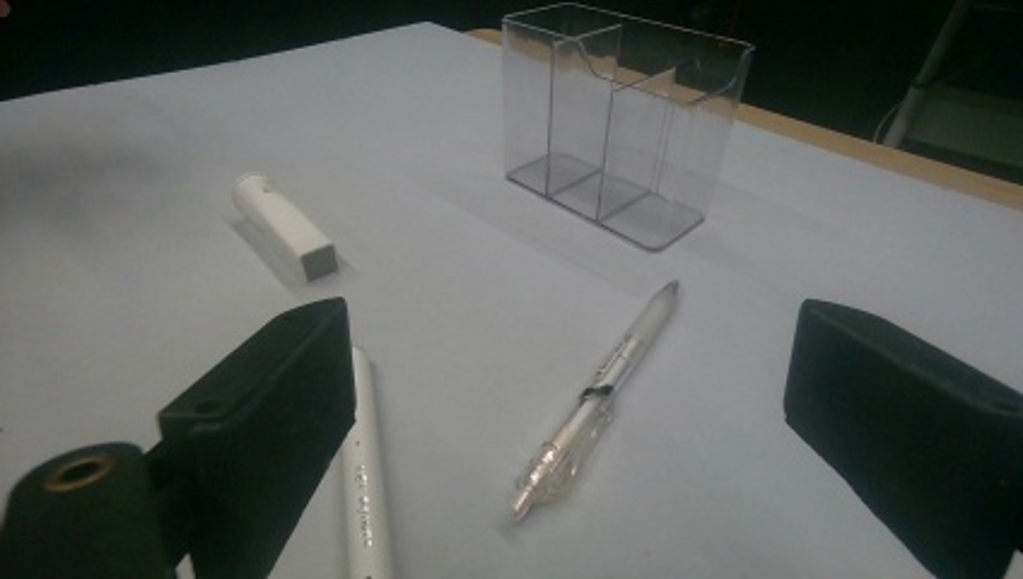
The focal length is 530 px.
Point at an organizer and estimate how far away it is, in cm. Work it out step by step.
Location: (592, 153)
Endpoints: (504, 102), (723, 151)
Size in pixels = √((723 - 504)² + (151 - 102)²) = 224 px
True size ≈ 13.2 cm
Depth = focal length × true size / size in pixels = 530 × 13.2 / 224 = 31.2 cm
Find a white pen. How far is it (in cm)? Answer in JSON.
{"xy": [544, 481], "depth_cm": 18.2}
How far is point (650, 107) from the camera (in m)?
0.25
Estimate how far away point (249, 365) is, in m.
0.07
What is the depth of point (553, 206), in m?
0.34
